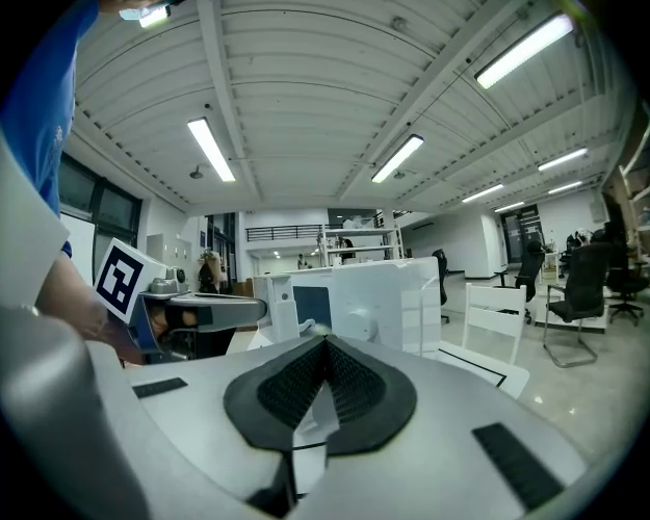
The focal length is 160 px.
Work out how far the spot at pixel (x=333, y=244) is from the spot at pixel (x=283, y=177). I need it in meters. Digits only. 1.708
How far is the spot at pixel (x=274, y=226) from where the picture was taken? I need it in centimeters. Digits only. 495.6
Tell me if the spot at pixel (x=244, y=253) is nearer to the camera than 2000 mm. No
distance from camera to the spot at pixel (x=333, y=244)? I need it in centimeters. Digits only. 331.1
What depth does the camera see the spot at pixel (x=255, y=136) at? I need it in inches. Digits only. 67.3
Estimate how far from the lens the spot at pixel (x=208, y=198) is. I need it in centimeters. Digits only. 301.8
